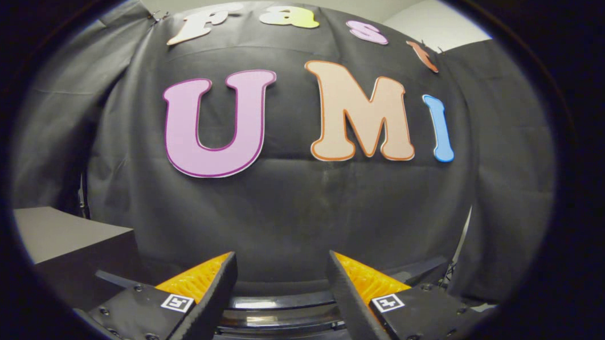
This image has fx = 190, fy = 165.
**What depth does the camera see point (293, 263) at?**
384 mm

**Depth estimate for point (155, 181), please.**
334 mm

**Which has the larger depth value, point (220, 97) or point (383, 120)?**
point (383, 120)

**At what distance from the camera does point (407, 191) appear?**
448 mm

**At what distance from the camera does point (341, 237) appear?**
406 mm

